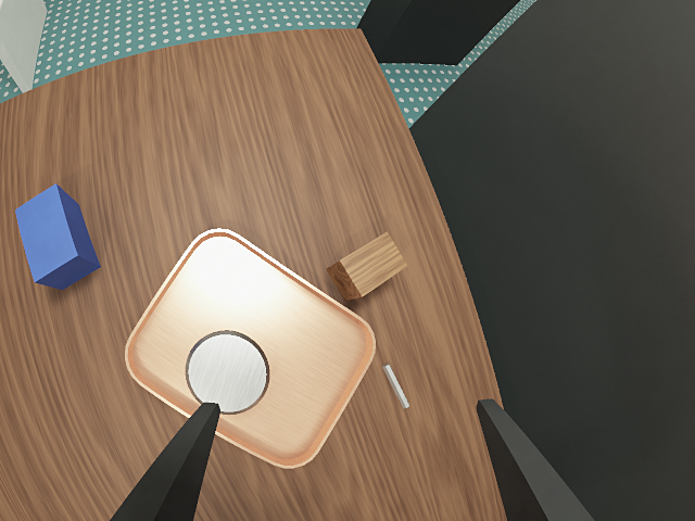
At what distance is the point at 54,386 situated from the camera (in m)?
0.27

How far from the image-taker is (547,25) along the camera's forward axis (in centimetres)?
50.0

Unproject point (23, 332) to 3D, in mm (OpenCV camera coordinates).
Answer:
(-371, 83, 269)

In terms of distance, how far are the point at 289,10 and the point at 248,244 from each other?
152.6 centimetres

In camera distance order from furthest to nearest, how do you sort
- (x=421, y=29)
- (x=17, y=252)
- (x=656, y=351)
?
(x=421, y=29)
(x=656, y=351)
(x=17, y=252)

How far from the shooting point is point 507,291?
855 mm

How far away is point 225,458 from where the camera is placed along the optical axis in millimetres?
323

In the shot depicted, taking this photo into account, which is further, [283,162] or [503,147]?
[503,147]

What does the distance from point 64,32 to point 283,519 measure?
1.91 meters

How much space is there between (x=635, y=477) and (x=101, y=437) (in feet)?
3.45

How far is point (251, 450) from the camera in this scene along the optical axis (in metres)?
0.31

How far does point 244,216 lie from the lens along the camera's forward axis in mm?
382

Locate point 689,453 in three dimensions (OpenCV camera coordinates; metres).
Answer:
(0.712, 0.402, 0.389)

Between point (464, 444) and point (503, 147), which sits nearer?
point (464, 444)

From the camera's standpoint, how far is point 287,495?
33.5cm

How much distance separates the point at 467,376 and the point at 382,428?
0.454 feet

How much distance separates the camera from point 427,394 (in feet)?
1.35
